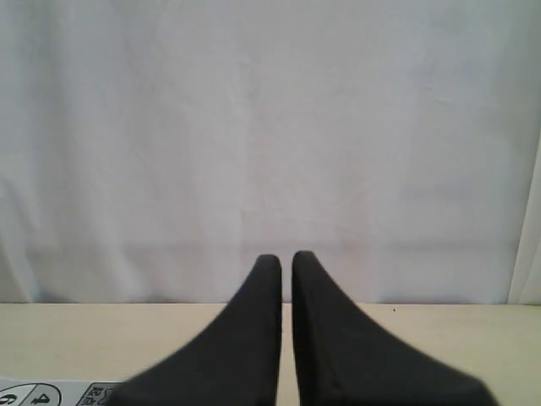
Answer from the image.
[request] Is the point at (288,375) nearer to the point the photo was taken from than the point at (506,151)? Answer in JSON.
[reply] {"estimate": true}
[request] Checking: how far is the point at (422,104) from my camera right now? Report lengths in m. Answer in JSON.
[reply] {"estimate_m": 0.662}
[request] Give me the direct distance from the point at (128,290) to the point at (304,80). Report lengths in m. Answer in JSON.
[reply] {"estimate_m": 0.507}
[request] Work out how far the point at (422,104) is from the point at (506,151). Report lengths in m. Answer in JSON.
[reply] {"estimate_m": 0.156}
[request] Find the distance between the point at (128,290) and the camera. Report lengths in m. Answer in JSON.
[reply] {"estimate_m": 0.797}
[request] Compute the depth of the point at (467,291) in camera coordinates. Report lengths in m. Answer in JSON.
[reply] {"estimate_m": 0.736}
